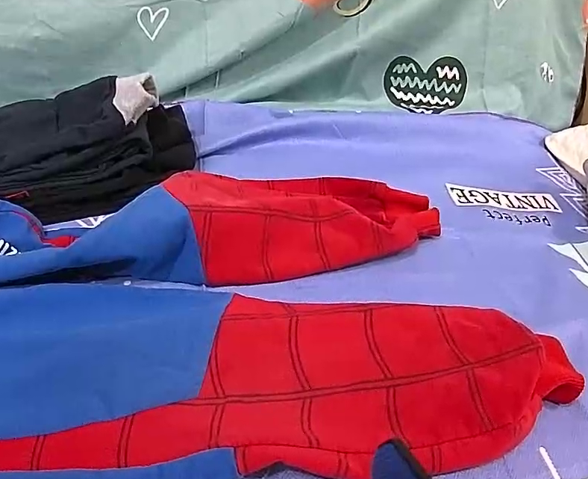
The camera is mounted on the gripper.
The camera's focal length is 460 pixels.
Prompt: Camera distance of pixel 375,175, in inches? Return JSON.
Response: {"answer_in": 19.8}

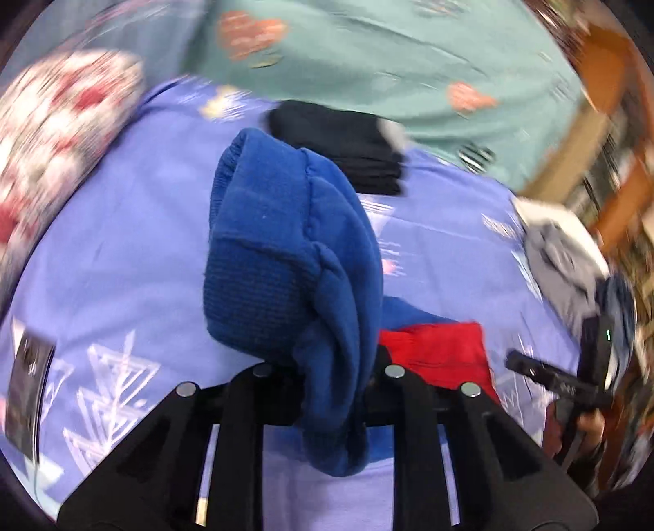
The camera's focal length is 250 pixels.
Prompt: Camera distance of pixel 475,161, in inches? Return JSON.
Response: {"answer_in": 27.6}

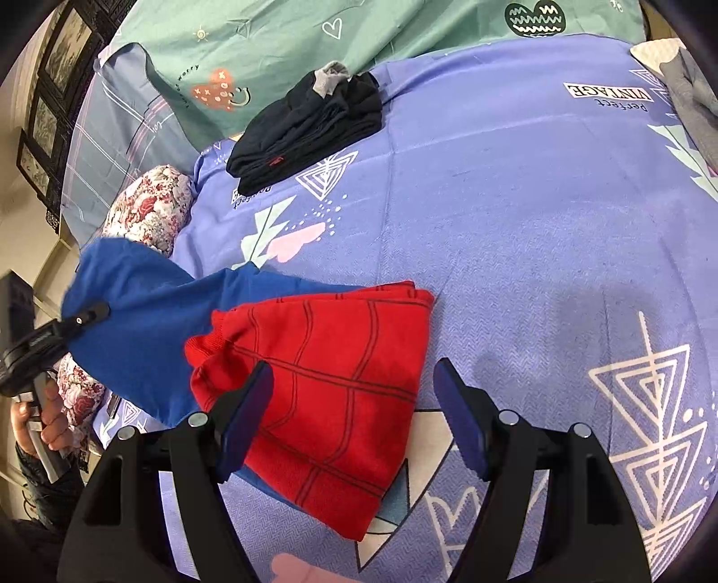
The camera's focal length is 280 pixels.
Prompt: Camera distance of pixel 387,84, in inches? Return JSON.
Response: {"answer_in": 14.9}

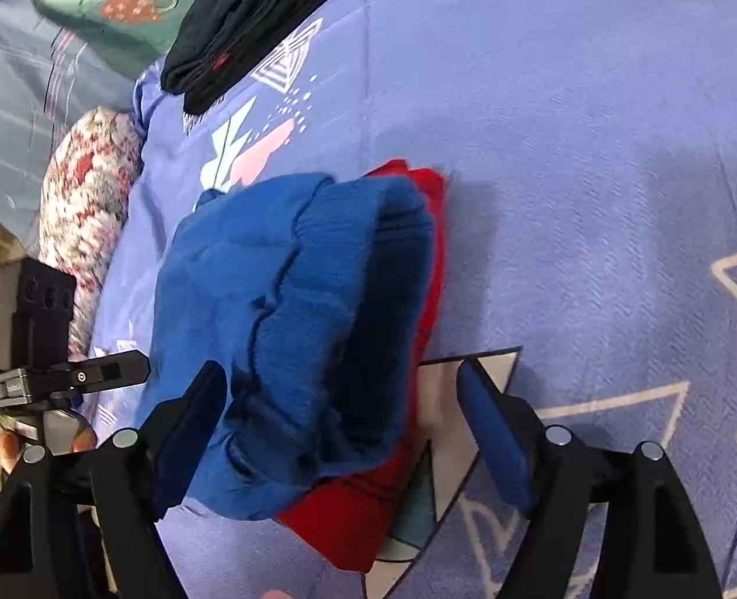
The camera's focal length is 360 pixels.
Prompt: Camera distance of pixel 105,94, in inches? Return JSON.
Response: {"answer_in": 21.9}

